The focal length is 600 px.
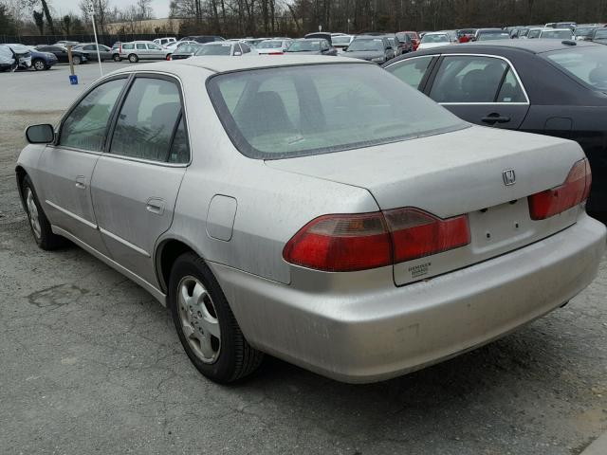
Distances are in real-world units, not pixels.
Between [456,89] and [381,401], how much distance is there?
12.3 feet

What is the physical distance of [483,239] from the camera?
2469 mm

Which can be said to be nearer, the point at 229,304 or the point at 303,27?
the point at 229,304

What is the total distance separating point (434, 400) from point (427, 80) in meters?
3.93

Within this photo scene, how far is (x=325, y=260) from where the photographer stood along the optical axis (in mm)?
2223

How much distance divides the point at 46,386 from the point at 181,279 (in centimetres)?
91

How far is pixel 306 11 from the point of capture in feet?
223

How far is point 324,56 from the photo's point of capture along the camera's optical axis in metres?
3.81

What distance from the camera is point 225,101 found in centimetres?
301

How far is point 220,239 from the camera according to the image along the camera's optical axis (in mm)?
2623

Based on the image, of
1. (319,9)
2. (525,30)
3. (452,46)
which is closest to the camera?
(452,46)

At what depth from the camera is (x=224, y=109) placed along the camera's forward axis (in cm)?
296

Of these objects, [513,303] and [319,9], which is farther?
[319,9]

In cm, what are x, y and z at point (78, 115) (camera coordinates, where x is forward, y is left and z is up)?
(436, 164, 82)

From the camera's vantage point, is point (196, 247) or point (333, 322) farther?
point (196, 247)

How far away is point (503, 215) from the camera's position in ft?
8.32

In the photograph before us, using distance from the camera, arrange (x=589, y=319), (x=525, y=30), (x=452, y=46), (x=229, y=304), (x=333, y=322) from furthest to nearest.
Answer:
(x=525, y=30) → (x=452, y=46) → (x=589, y=319) → (x=229, y=304) → (x=333, y=322)

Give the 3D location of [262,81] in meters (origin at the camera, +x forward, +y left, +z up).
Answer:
(3.21, 0.22, 0.79)

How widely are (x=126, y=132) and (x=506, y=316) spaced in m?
2.44

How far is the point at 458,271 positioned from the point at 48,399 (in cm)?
210

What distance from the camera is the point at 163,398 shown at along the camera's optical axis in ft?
9.71

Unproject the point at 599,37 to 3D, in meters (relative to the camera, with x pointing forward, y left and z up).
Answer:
(19.28, -9.55, 6.13)

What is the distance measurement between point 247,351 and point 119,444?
2.24 ft
